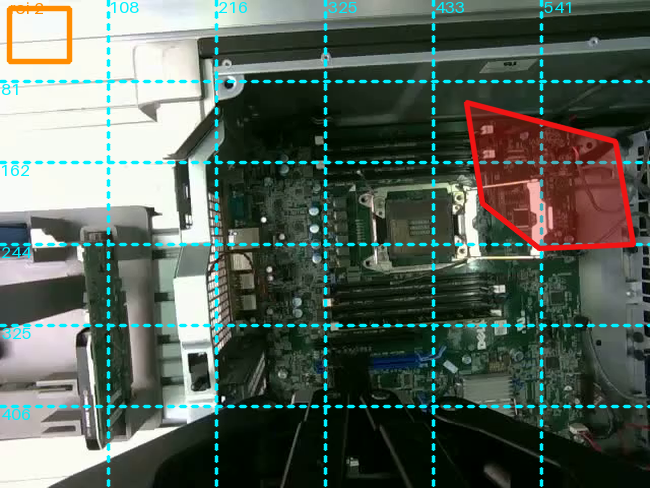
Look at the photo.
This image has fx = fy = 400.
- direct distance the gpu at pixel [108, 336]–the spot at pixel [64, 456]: 16.1 cm
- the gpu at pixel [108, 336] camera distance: 31.0 cm
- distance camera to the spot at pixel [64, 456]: 37.2 cm
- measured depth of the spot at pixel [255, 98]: 26.2 cm
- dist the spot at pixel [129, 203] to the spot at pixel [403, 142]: 25.6 cm
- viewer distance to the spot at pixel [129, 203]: 36.8 cm
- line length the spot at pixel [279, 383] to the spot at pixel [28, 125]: 33.2 cm
